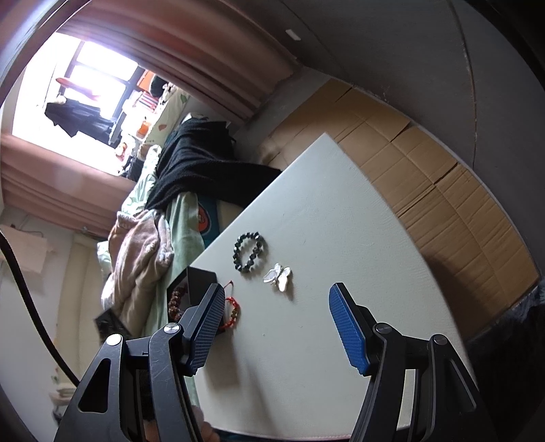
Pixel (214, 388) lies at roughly 27.8cm from the camera.
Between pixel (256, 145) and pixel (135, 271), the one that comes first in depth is pixel (135, 271).
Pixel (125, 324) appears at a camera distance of 61.8cm.
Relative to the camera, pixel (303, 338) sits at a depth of 20.9cm.
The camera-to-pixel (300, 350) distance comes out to 20.6cm.
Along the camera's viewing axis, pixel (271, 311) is 25.2cm out.
